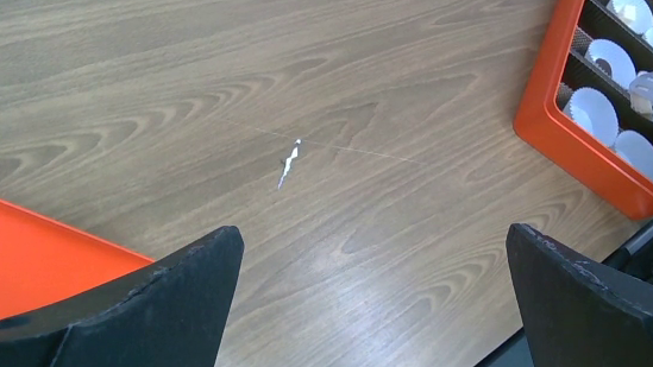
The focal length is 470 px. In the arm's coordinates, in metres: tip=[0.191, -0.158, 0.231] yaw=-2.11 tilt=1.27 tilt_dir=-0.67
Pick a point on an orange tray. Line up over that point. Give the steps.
Orange tray: pixel (46, 260)
Where the gripper would land: (257, 304)
Error right in the image ≈ -0.138 m
Error up in the image ≈ 0.021 m
Image right, in the arm's axes = (cos(yaw), sin(yaw)) = (cos(-2.11), sin(-2.11)) = (-0.513, -0.858)
Image up, in the arm's axes = (-sin(yaw), cos(yaw)) = (0.858, -0.513)
Move = error right * image right + error up * image up = -0.138 * (-0.513, -0.858) + 0.021 * (0.858, -0.513) = (0.089, 0.108) m
Goal = tip + move = (0.191, -0.158) + (0.089, 0.108) = (0.280, -0.050) m
Length of the move = sqrt(0.089^2 + 0.108^2) = 0.140 m
Lined up before moving (within 0.02 m)? 0.140 >= 0.02, so no
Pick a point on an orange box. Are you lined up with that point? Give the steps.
Orange box: pixel (541, 124)
Where the gripper would land: (257, 304)
Error right in the image ≈ 0.265 m
Error up in the image ≈ 0.186 m
Image right, in the arm's axes = (cos(yaw), sin(yaw)) = (cos(-2.11), sin(-2.11)) = (-0.513, -0.858)
Image up, in the arm's axes = (-sin(yaw), cos(yaw)) = (0.858, -0.513)
Move = error right * image right + error up * image up = 0.265 * (-0.513, -0.858) + 0.186 * (0.858, -0.513) = (0.024, -0.323) m
Goal = tip + move = (0.191, -0.158) + (0.024, -0.323) = (0.215, -0.481) m
Length of the move = sqrt(0.024^2 + (-0.323)^2) = 0.324 m
Lined up (within 0.02 m)? 0.324 >= 0.02, so no
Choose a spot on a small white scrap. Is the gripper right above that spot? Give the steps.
Small white scrap: pixel (295, 152)
Where the gripper would land: (257, 304)
Error right in the image ≈ 0.020 m
Error up in the image ≈ 0.126 m
Image right, in the arm's axes = (cos(yaw), sin(yaw)) = (cos(-2.11), sin(-2.11)) = (-0.513, -0.858)
Image up, in the arm's axes = (-sin(yaw), cos(yaw)) = (0.858, -0.513)
Move = error right * image right + error up * image up = 0.020 * (-0.513, -0.858) + 0.126 * (0.858, -0.513) = (0.098, -0.082) m
Goal = tip + move = (0.191, -0.158) + (0.098, -0.082) = (0.289, -0.240) m
Length of the move = sqrt(0.098^2 + (-0.082)^2) = 0.128 m
Lined up (within 0.02 m)? 0.128 >= 0.02, so no
